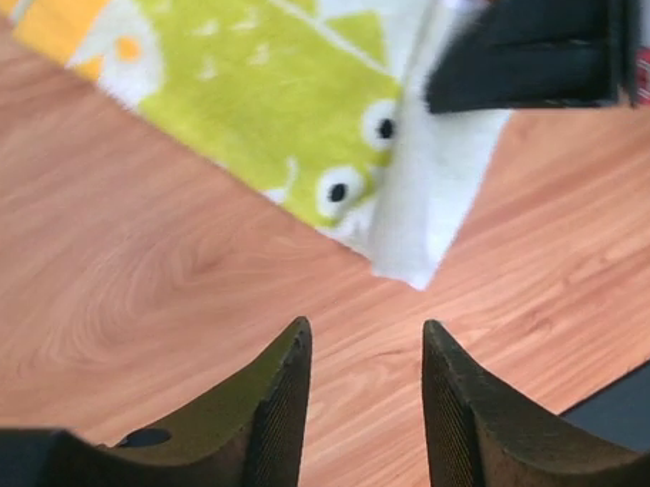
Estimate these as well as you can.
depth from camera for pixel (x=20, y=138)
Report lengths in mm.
231 mm or so.
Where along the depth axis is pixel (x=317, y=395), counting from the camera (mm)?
Approximately 278 mm.
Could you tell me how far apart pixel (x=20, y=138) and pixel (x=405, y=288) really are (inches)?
~7.0 in
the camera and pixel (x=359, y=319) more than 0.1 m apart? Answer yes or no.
Yes.
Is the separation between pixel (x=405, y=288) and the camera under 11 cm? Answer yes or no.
No.
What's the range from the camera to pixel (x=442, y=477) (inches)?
That's 3.9 in.
